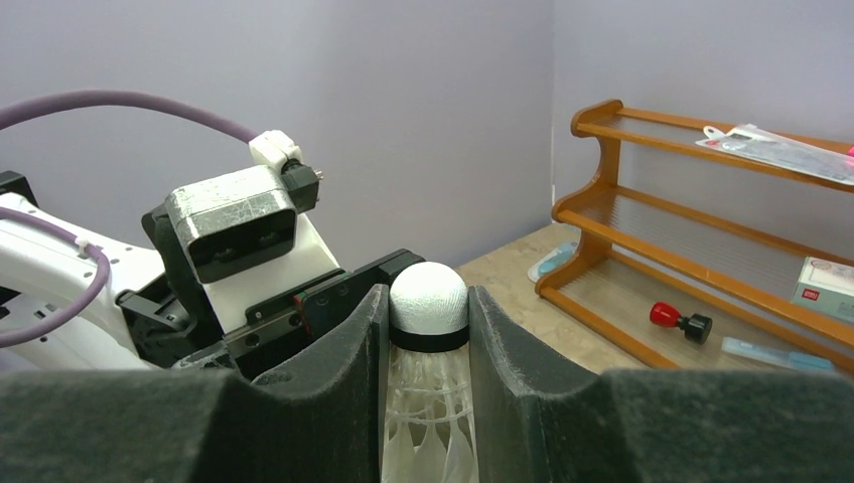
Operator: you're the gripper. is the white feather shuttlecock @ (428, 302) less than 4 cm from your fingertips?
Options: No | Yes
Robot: Yes
